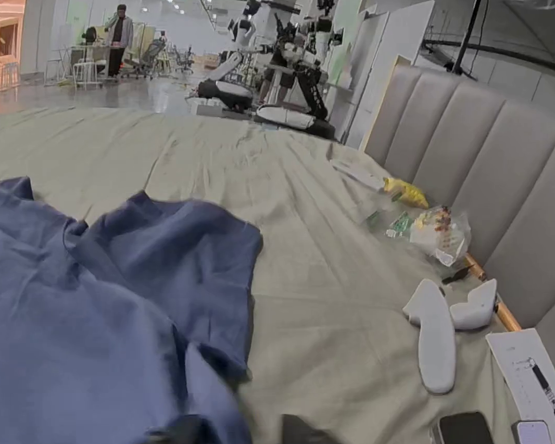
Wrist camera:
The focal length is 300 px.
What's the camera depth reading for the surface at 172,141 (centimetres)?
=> 59.2
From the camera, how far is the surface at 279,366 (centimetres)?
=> 20.9
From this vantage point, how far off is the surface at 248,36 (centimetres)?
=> 331.5
